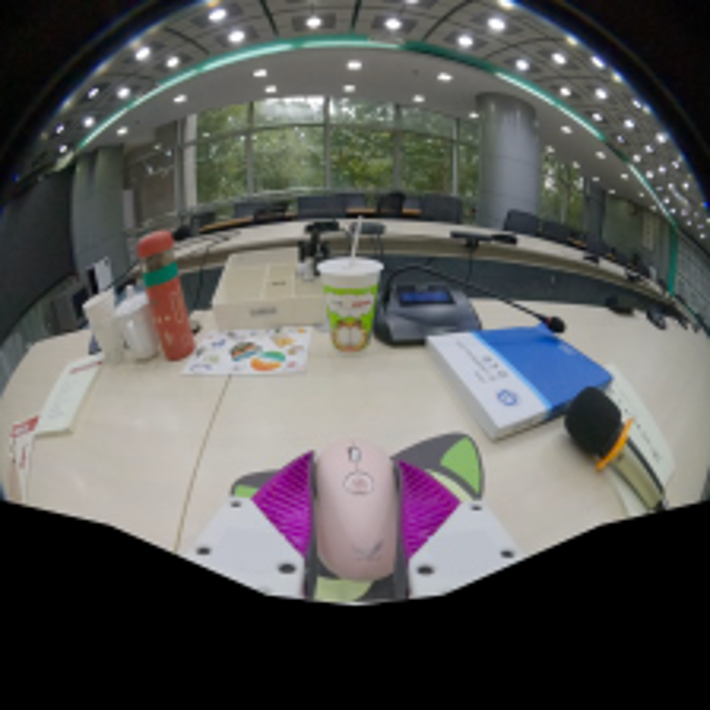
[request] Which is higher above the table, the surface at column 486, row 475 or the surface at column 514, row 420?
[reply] surface at column 514, row 420
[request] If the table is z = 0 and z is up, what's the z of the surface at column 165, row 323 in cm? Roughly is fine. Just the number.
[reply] 7
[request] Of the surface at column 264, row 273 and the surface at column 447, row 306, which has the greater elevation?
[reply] surface at column 264, row 273
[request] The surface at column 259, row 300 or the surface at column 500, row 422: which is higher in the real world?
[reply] surface at column 259, row 300
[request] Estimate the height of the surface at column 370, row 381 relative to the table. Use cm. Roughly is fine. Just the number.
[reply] 0
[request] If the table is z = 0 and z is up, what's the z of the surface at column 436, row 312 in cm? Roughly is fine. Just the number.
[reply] 4
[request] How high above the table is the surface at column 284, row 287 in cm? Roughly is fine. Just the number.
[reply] 6
